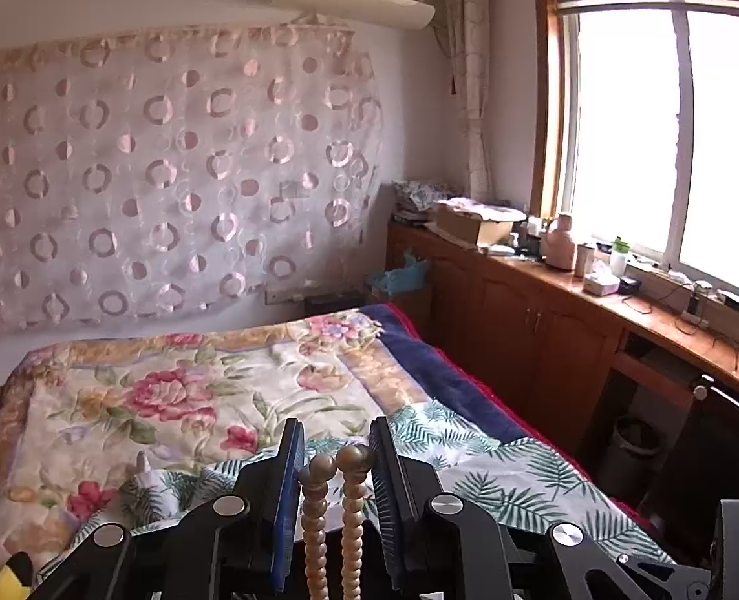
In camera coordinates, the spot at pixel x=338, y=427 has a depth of ninety-six centimetres.
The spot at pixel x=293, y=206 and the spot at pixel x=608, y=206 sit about one hundred sixty-two centimetres from each other.
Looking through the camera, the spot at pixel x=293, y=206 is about two hundred five centimetres away.
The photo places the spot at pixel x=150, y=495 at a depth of sixty centimetres.
